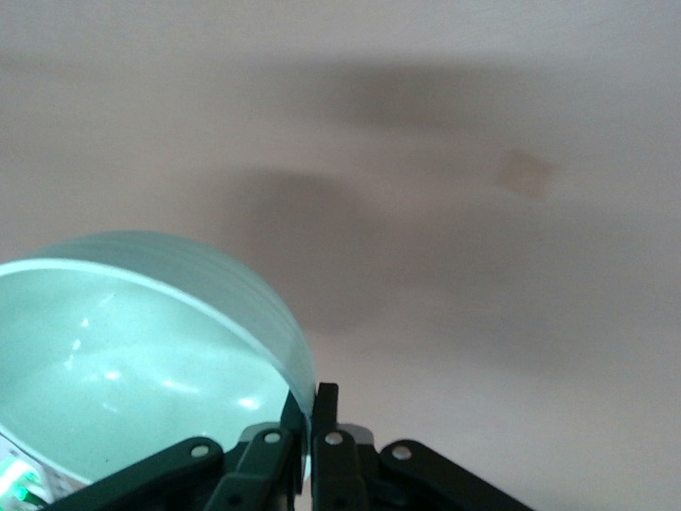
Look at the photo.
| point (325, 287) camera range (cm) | 32.7 |
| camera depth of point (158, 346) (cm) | 18.4 |
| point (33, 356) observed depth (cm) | 15.9 |
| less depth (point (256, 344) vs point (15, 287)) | point (256, 344) |
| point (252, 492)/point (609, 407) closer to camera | point (252, 492) |
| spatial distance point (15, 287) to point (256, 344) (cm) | 9.3 |
